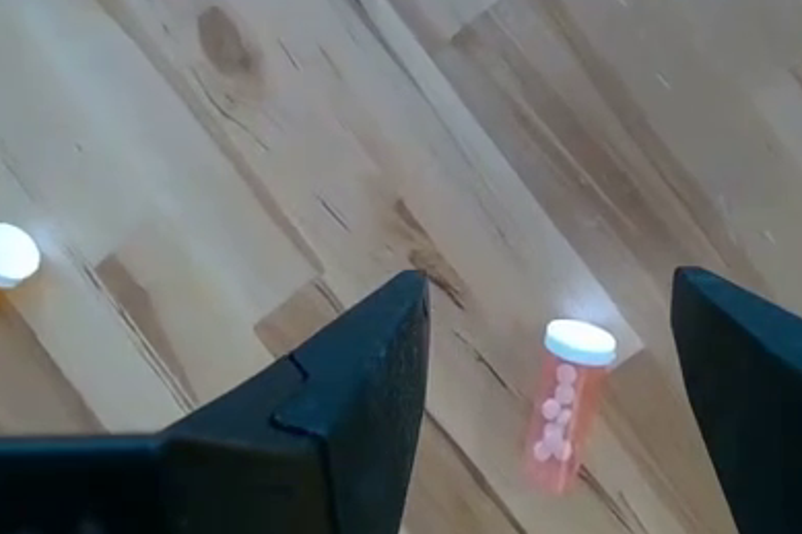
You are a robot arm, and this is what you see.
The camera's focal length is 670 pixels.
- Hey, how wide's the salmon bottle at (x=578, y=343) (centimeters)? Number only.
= 2.4
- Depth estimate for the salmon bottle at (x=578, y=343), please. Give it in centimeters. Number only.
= 25.1
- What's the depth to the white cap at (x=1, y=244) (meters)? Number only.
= 0.279
